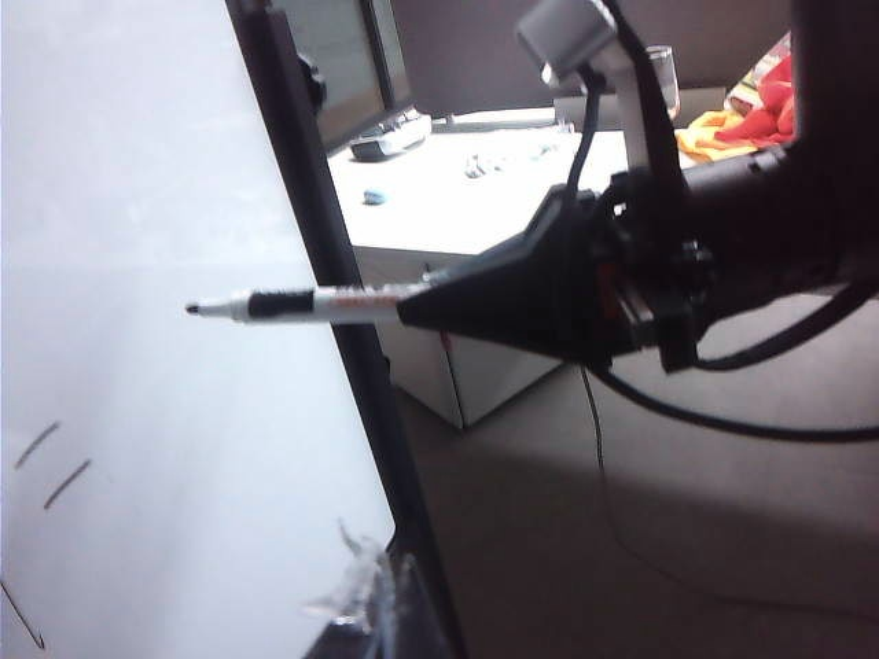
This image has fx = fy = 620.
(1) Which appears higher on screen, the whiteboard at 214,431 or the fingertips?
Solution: the whiteboard at 214,431
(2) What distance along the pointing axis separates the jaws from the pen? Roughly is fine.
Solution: 168 millimetres
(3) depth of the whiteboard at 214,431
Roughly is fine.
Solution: 403 millimetres
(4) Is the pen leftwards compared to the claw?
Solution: yes
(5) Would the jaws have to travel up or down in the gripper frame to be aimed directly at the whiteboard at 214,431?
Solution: down
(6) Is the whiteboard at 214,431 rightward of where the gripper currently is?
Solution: no
